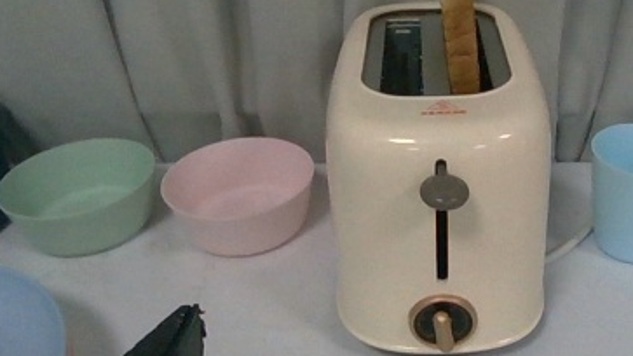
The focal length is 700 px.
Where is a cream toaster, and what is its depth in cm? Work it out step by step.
Pixel: (438, 175)
Edges: (328, 178), (548, 178)
Size in pixels = 548 − 328 = 220 px
Real size ≈ 12.2 cm
Distance = focal length × real size ÷ size in pixels = 700 × 12.2 ÷ 220 = 38.8 cm
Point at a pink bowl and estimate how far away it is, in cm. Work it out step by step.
Pixel: (239, 192)
Edges: (163, 197), (307, 197)
Size in pixels = 307 − 163 = 144 px
Real size ≈ 11.3 cm
Distance = focal length × real size ÷ size in pixels = 700 × 11.3 ÷ 144 = 54.9 cm
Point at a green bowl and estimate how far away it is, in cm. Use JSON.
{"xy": [108, 206], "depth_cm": 51.3}
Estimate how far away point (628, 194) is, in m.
0.475
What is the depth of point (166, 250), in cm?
53.7
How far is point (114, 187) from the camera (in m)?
0.597
